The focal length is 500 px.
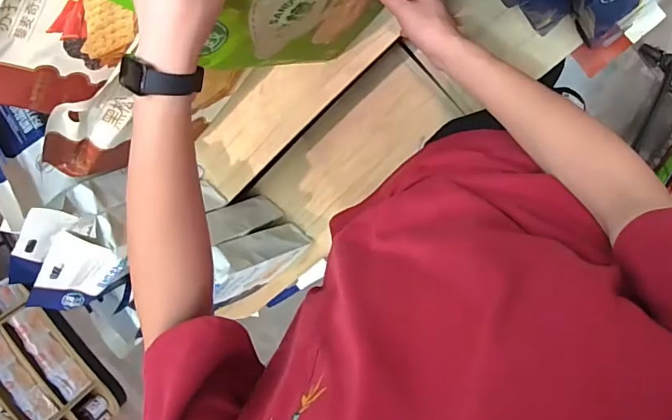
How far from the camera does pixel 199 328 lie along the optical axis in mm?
380

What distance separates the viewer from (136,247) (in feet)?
1.28

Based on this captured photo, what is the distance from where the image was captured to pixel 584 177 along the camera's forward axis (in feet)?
1.39

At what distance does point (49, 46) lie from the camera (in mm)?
528

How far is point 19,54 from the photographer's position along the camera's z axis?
51.7 centimetres

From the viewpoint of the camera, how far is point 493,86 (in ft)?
1.63

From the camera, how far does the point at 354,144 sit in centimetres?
89.1

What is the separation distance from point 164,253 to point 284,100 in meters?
0.45

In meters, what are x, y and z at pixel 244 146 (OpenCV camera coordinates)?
(-0.154, -0.103, 0.822)

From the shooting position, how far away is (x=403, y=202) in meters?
0.47

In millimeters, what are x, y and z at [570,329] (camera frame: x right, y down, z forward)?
(131, 73, 261)

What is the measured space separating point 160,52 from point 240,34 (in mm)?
145

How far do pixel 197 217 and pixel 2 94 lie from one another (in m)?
0.39

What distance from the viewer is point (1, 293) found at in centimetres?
274.3

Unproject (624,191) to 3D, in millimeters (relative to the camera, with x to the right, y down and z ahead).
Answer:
(247, -9, 381)
